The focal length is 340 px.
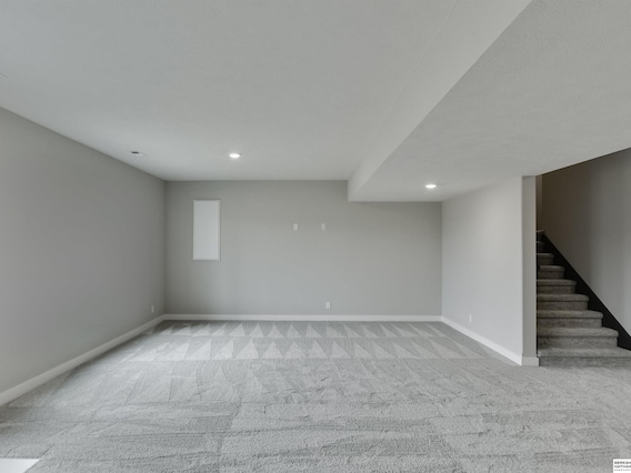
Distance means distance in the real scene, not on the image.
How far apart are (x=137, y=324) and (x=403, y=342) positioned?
4.23 metres

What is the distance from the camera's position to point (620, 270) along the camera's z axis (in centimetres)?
419

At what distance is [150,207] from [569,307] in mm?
6686

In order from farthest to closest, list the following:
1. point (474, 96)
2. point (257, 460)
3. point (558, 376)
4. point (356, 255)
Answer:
point (356, 255), point (558, 376), point (257, 460), point (474, 96)

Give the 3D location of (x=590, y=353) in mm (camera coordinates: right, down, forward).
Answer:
(3316, 1415, 4105)

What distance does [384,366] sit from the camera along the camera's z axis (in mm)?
4027

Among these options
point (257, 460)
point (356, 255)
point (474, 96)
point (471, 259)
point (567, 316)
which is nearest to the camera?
point (474, 96)

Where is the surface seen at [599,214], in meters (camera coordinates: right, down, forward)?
(3.76, -0.29, 4.51)

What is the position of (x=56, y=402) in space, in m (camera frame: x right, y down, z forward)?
(-2.38, 1.52, 3.05)

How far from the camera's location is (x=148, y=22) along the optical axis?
1.80m

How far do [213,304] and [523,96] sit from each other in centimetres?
587

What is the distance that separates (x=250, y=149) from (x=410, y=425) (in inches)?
136

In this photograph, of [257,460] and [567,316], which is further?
[567,316]

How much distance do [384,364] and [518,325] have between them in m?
1.70

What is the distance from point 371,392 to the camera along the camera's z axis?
10.9ft

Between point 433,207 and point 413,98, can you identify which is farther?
point 433,207

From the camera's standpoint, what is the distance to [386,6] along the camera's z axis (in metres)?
1.67

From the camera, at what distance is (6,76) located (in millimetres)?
2414

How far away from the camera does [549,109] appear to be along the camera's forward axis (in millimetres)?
2106

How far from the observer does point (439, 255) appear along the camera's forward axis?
6518 millimetres

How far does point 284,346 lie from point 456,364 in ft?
7.38

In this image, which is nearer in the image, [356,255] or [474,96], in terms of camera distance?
[474,96]

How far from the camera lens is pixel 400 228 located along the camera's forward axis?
21.4 ft
